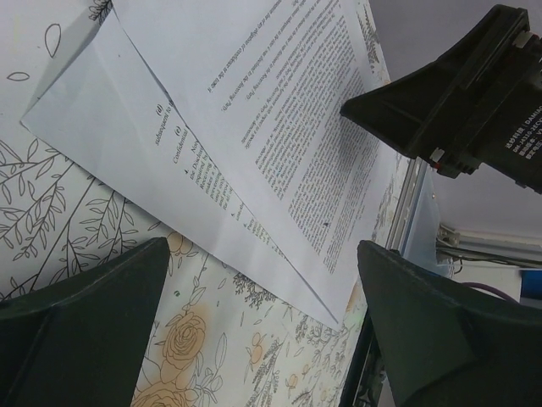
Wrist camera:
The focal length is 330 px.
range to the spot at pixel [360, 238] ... 13.4 inches
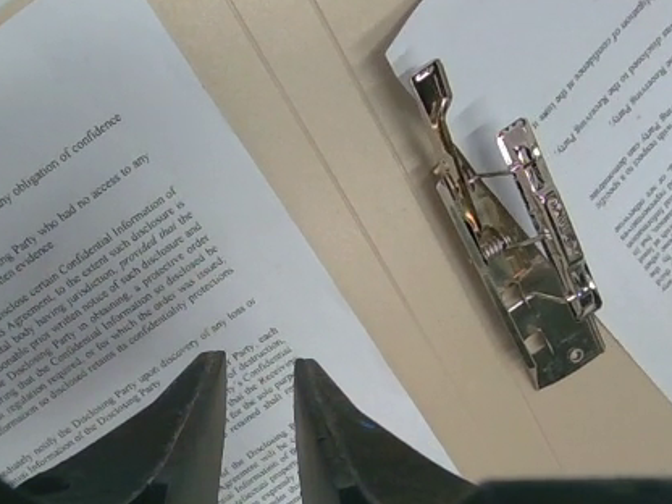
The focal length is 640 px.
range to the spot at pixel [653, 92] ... 9.0 inches
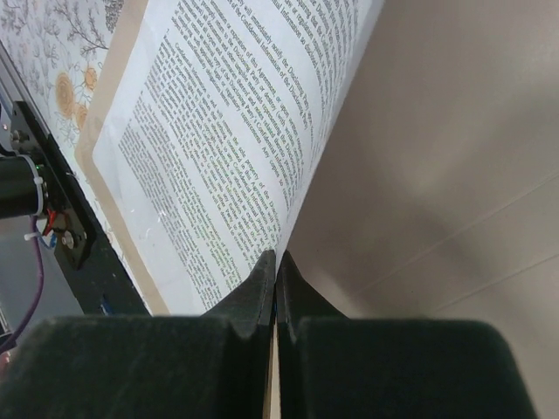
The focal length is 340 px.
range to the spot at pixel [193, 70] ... 7.6 inches
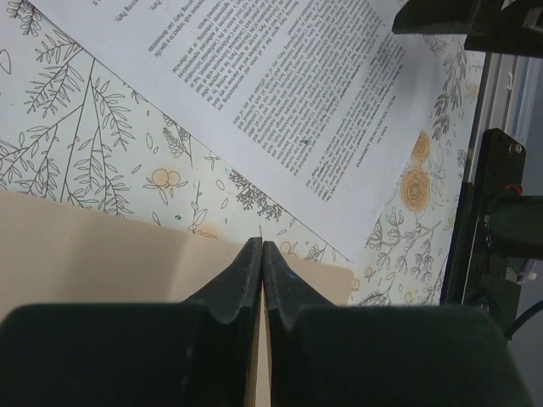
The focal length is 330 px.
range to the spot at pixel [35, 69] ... 6.6 inches
